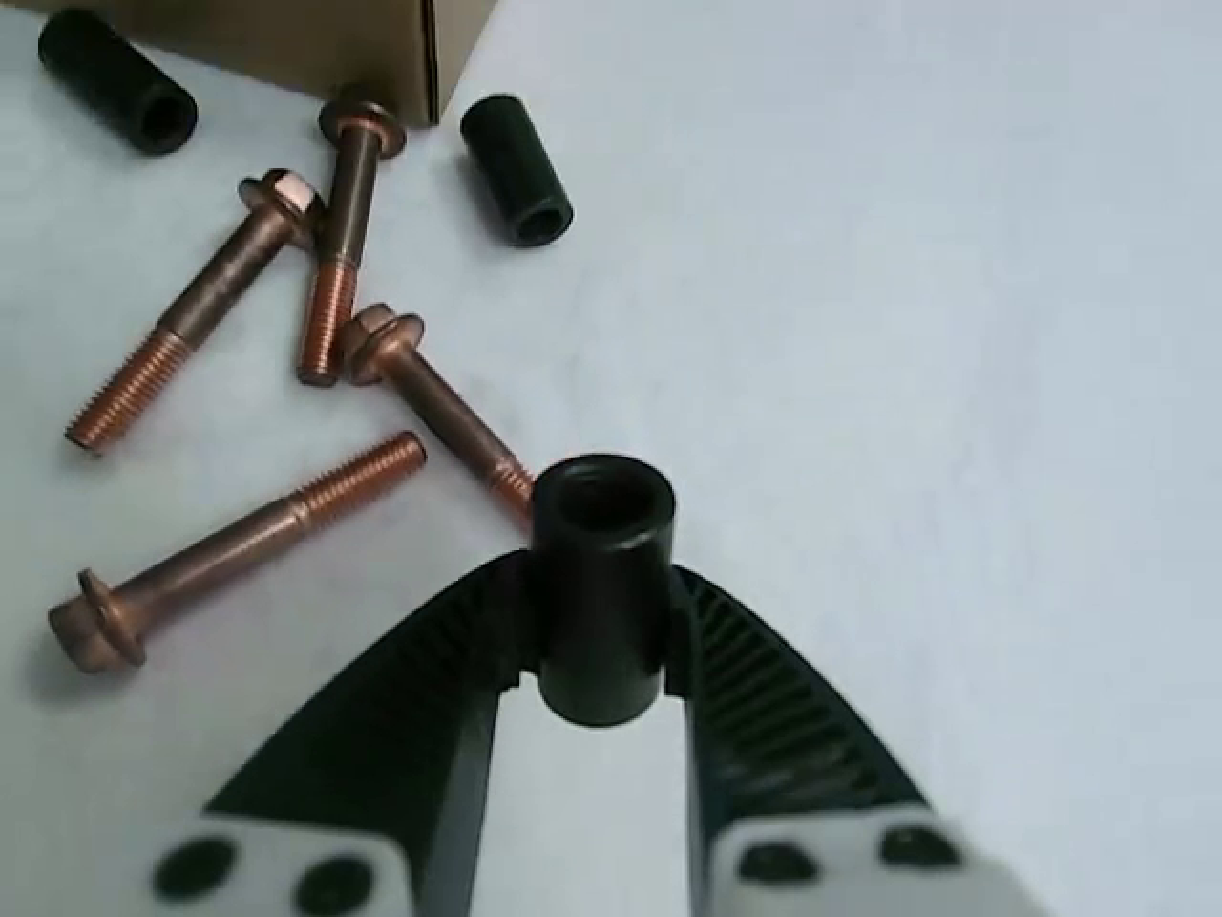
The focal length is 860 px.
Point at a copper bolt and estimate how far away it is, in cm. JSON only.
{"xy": [287, 209], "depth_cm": 19.8}
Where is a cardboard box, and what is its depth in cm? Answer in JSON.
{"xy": [316, 46], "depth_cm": 21.1}
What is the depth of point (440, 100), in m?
0.222
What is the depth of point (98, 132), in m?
0.212
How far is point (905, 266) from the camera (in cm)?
23.4
